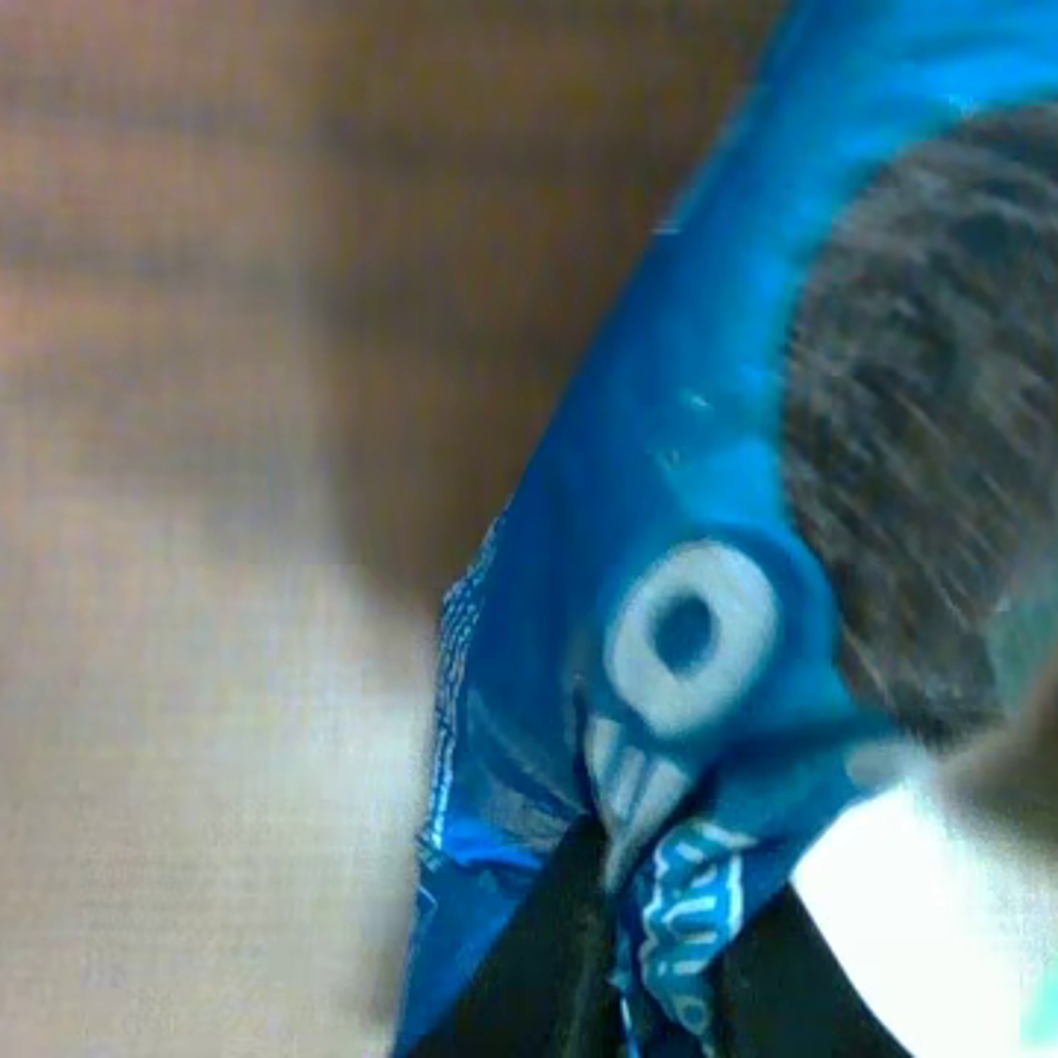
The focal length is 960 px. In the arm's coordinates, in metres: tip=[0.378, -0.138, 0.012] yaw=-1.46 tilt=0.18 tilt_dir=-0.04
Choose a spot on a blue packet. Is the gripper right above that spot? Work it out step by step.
Blue packet: pixel (648, 706)
Spot straight below the gripper: (637, 766)
Gap right in the image ≈ 0.000 m
Gap up in the image ≈ 0.020 m
Image right, in the arm's axes = (cos(yaw), sin(yaw)) = (cos(-1.46), sin(-1.46)) = (0.111, -0.994)
Image up, in the arm's axes = (-sin(yaw), cos(yaw)) = (0.994, 0.111)
Move = gap right × image right + gap up × image up = 0.000 × (0.111, -0.994) + 0.020 × (0.994, 0.111) = (0.020, 0.002) m
Target = tip + move = (0.378, -0.138) + (0.020, 0.002) = (0.398, -0.136) m
Length of the move = √(0.020² + 0.002²) = 0.02010 m
Lined up (within 0.02 m)? 0.02010 ≥ 0.02, so no
